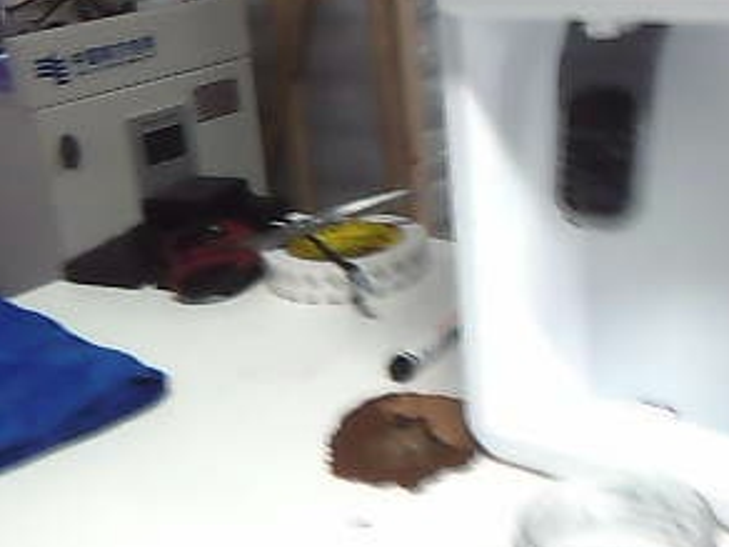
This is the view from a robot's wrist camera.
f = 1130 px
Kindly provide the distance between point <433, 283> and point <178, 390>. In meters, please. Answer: 0.201 meters
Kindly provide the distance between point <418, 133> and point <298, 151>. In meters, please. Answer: 0.314 meters
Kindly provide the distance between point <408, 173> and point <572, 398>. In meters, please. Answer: 1.983 meters
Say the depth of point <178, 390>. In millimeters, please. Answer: 662 millimeters
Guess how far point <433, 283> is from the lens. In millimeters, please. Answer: 774 millimeters
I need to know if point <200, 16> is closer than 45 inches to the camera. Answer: No
